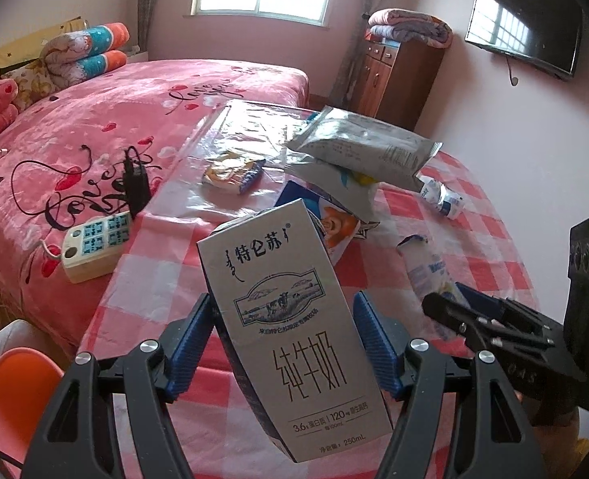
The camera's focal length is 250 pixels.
- viewer distance to the grey-and-white rectangular milk carton at pixel (x=292, y=320) (inches): 4
- the red-and-white checked tabletop at pixel (x=159, y=268) camera distance (inches): 8
- closer one (pixel (x=290, y=195), pixel (x=465, y=155)): pixel (x=290, y=195)
- distance from camera to pixel (x=272, y=354) (inches): 4
- the small yellow-and-blue wrapper at pixel (x=234, y=173) distance from viewpoint (inches): 11
